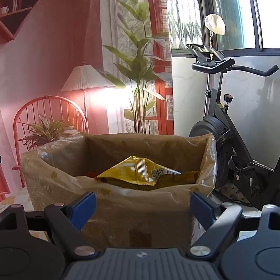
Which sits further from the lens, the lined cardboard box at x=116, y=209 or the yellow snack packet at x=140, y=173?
the yellow snack packet
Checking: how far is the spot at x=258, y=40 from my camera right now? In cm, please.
~110.0 cm
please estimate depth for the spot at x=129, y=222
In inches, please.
~7.9 in
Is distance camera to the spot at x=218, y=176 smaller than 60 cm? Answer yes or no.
no
